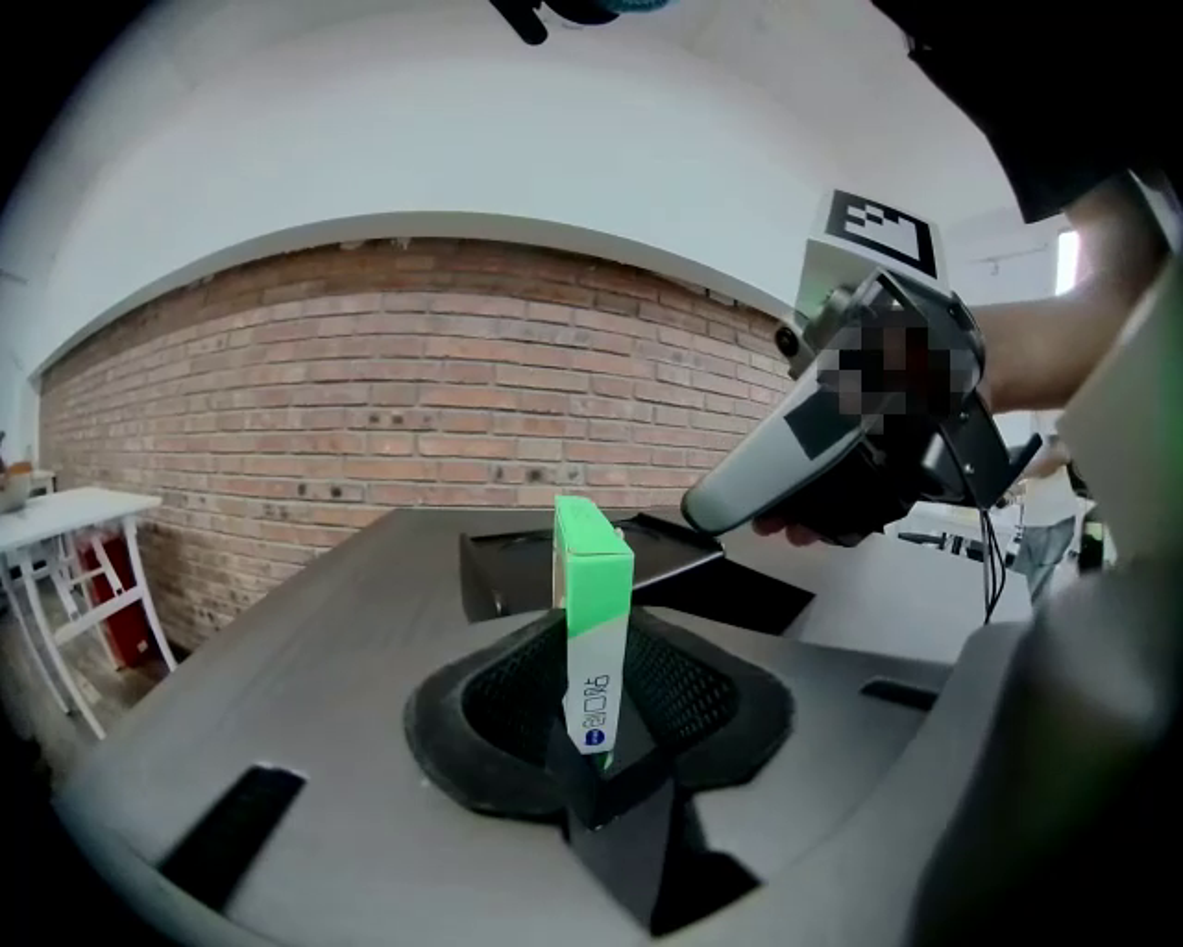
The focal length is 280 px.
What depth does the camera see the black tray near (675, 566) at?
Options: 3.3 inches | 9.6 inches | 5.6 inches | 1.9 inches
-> 9.6 inches
